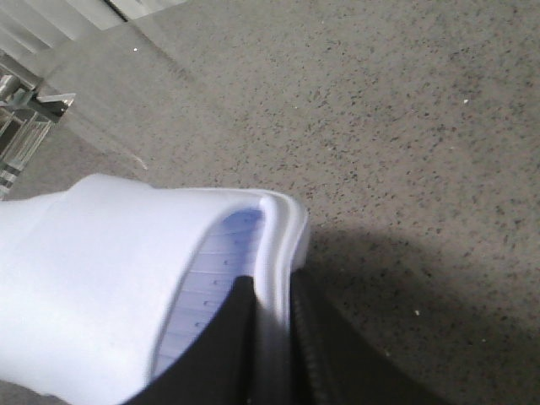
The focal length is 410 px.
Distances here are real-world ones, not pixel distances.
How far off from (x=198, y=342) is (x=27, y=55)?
1.40 meters

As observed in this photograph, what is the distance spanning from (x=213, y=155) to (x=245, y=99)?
0.226ft

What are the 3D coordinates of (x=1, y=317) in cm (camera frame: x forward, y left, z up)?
(13.6, 8.9, -4.0)

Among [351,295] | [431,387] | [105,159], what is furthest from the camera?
[105,159]

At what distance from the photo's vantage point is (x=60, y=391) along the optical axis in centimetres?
12.8

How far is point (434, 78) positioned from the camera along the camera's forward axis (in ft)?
0.95

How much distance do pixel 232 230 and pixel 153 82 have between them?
491 millimetres

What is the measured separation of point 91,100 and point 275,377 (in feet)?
2.30

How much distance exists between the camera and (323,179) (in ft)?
0.98

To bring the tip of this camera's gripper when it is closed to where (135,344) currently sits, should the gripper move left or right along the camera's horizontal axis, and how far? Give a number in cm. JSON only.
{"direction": "left", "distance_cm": 3.8}

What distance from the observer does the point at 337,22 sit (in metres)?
0.39

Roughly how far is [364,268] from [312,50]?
0.24 meters

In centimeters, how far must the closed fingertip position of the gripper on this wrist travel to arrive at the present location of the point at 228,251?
3.6

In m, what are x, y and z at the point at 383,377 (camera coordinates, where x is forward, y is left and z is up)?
(0.067, -0.018, -0.030)

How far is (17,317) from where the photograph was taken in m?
0.13

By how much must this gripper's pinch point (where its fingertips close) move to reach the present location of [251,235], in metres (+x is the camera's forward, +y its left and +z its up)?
(0.024, 0.008, 0.017)

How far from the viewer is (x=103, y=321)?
12.0cm

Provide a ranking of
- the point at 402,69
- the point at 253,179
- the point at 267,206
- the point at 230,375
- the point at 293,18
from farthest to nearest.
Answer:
the point at 293,18 > the point at 253,179 > the point at 402,69 > the point at 267,206 > the point at 230,375

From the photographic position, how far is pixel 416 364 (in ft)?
0.66

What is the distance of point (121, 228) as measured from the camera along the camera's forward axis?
0.14 metres

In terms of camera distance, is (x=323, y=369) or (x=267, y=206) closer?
(x=323, y=369)

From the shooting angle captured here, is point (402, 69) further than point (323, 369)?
Yes

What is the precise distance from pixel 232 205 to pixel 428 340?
13.3cm

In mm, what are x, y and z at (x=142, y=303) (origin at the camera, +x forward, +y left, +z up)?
(119, 38, -32)

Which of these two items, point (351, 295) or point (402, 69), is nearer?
point (351, 295)

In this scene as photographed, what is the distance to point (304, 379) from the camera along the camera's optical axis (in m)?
0.08

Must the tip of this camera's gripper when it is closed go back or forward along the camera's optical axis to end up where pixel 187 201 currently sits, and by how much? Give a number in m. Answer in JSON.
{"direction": "forward", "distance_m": 0.024}
